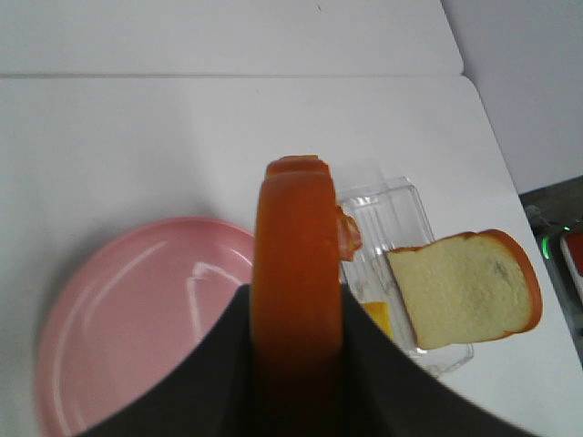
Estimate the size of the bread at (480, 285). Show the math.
Real span: about 13.1 cm
Edges: (405, 304), (534, 273)
Span in pixels = sqrt((534 - 405)^2 + (304 - 273)^2) = 133 px
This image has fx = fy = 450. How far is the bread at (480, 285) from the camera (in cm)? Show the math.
Distance = focal length * real span / span in pixels = 450 * 13.1 / 133 = 44.3 cm
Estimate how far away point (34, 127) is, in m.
0.342
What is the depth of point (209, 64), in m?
0.449
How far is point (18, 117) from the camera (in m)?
0.339
